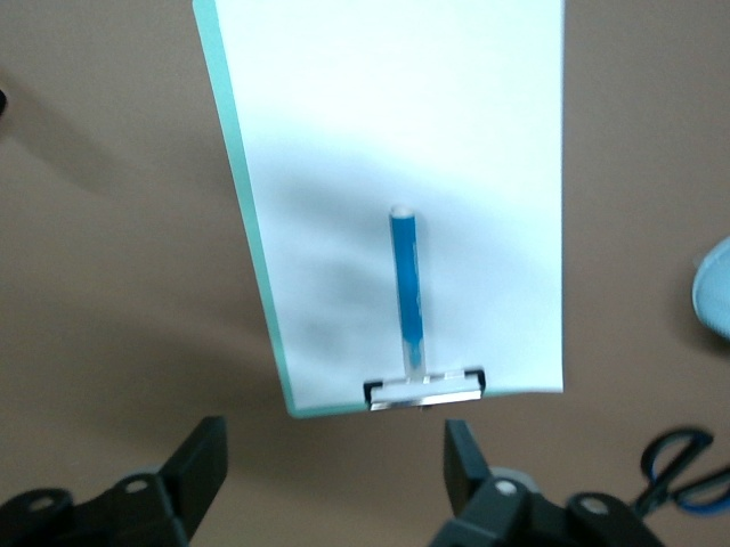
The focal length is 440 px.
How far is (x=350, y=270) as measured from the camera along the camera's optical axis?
0.323 metres

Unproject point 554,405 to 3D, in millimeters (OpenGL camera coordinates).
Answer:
(153, -106, -360)

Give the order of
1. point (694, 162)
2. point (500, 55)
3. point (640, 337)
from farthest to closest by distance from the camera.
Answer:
point (640, 337), point (694, 162), point (500, 55)

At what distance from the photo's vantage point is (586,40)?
277mm

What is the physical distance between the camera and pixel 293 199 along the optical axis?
308 mm

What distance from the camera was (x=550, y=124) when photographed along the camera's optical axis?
291 mm

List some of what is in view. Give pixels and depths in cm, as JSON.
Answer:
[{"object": "marker", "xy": [407, 291], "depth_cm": 32.5}]

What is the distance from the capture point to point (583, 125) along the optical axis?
293mm

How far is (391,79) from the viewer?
0.931ft

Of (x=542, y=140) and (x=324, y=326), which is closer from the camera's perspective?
(x=542, y=140)

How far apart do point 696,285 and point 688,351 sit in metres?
0.058

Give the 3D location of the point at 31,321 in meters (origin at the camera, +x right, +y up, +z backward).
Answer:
(-0.263, -0.036, -0.341)

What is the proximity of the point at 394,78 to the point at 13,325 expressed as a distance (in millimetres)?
344

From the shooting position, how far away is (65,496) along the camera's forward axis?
0.357 feet

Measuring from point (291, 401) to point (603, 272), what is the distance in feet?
0.858

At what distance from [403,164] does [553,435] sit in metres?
0.258

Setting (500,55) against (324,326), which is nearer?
(500,55)

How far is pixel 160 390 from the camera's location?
35.9cm
